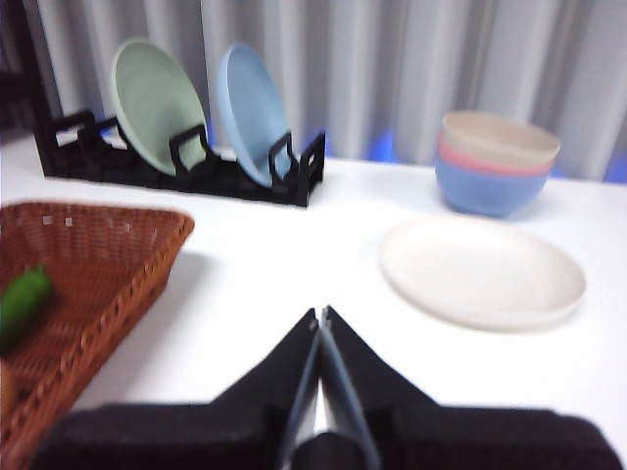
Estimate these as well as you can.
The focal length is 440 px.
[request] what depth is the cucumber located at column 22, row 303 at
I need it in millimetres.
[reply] 334 mm
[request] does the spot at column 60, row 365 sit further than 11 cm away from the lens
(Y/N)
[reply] Y
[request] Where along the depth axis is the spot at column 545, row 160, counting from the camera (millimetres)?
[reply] 535 mm
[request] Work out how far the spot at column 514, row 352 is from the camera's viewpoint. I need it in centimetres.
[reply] 37.6 cm
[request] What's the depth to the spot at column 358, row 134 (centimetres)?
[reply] 78.8 cm
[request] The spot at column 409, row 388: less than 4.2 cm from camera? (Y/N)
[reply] N
